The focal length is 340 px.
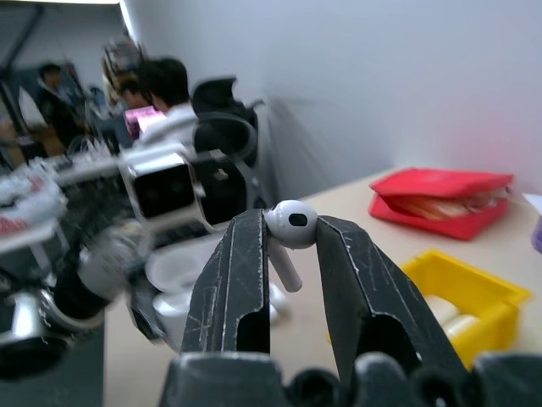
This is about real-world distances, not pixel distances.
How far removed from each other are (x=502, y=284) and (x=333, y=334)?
0.361 meters

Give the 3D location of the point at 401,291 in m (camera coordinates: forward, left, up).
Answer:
(0.065, -0.026, -0.017)

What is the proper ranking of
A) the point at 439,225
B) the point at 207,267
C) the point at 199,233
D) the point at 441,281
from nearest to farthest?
the point at 207,267, the point at 199,233, the point at 441,281, the point at 439,225

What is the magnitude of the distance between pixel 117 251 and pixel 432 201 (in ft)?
1.700

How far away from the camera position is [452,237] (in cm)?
56.9

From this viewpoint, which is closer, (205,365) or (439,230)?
(205,365)

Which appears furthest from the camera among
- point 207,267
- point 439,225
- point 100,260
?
point 439,225

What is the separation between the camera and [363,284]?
64 millimetres

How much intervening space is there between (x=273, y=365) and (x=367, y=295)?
2.4 cm

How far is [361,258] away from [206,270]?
1.28 inches

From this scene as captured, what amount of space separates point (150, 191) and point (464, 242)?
540 mm

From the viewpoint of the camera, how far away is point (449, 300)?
403mm

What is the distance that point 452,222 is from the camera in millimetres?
557

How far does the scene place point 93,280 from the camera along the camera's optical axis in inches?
12.39

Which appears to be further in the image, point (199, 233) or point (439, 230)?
point (439, 230)

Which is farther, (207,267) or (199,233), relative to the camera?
(199,233)

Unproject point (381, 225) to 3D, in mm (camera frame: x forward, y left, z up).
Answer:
(641, -220, -43)

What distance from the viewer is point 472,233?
560mm

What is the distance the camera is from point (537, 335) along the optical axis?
0.359 meters

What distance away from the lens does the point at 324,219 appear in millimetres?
95

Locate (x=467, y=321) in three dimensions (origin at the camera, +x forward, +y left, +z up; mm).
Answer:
(365, -222, -131)

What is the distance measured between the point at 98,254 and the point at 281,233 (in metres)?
0.267

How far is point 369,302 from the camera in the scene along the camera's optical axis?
0.061m
